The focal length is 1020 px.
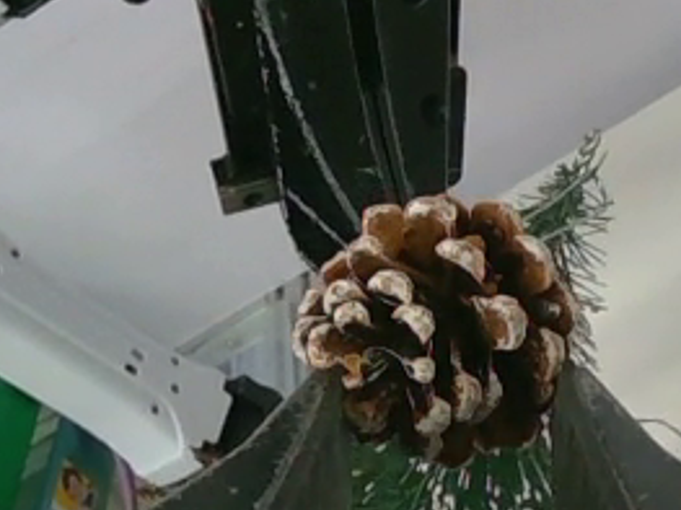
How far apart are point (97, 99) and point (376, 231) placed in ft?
2.403

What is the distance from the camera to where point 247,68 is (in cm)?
28.1

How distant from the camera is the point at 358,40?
0.271 m

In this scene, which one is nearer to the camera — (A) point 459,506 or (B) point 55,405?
(A) point 459,506

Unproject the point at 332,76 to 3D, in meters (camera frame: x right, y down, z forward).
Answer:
(-0.001, -0.047, 0.273)

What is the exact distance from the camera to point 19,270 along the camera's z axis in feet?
1.867

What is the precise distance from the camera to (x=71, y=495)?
0.836 m

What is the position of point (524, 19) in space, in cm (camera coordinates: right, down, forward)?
(15.0, -19.2, 81.6)

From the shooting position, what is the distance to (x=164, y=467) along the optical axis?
0.600 meters

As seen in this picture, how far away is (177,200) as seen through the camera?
906 millimetres

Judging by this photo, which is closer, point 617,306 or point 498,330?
point 498,330

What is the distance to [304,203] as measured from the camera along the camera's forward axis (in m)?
0.300

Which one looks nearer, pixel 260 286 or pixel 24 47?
pixel 24 47

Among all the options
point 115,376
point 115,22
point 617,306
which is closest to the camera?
point 115,376

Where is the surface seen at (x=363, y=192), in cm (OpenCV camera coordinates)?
(0.7, -1.7, 28.7)

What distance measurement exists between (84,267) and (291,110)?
2.309 ft

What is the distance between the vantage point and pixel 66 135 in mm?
864

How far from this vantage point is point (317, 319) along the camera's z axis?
0.483 feet

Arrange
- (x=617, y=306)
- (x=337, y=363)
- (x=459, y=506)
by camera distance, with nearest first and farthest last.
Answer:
(x=337, y=363)
(x=459, y=506)
(x=617, y=306)

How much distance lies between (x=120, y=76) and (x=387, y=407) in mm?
733

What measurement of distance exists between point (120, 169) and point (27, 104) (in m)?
0.090

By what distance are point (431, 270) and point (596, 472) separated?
2.22 inches

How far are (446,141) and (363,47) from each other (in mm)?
37
